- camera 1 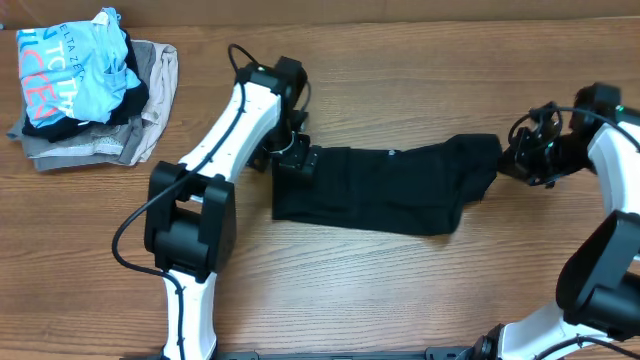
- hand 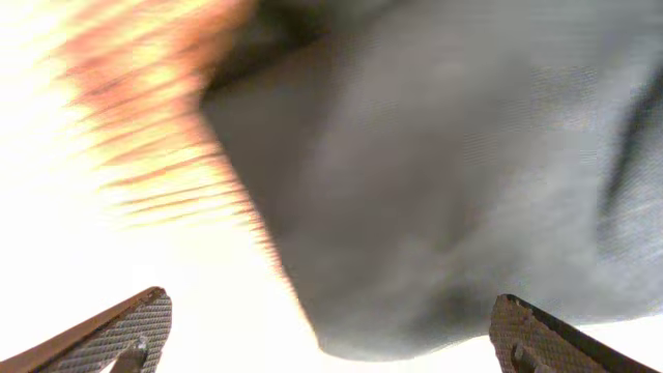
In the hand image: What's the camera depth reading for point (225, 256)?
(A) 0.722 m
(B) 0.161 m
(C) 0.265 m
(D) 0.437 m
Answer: B
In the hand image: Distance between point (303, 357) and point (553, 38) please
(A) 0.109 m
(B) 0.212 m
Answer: B
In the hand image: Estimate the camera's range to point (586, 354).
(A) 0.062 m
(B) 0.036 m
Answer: A
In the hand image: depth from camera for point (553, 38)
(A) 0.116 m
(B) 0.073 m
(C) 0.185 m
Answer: A
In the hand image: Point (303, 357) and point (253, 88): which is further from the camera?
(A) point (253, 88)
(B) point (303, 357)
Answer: B
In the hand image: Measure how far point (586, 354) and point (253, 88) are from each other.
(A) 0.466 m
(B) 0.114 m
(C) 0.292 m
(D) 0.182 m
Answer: B
